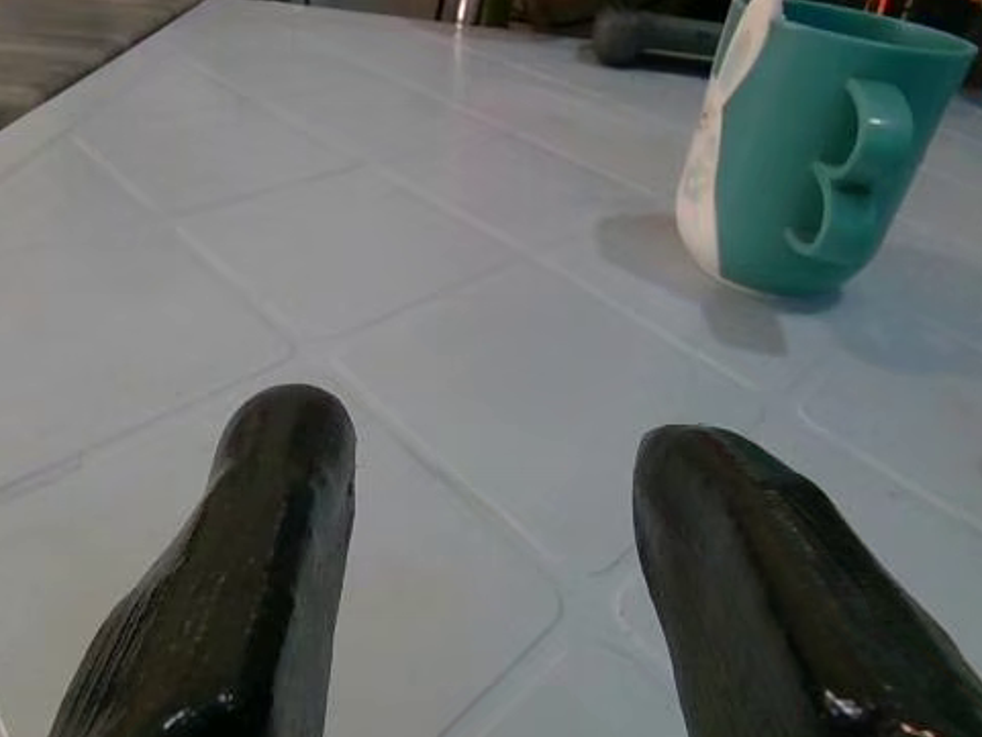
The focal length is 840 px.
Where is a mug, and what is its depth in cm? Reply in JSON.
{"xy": [825, 96], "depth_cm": 26.0}
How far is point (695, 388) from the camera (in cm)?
25.0
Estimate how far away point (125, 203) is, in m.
0.314
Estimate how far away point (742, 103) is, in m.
0.286
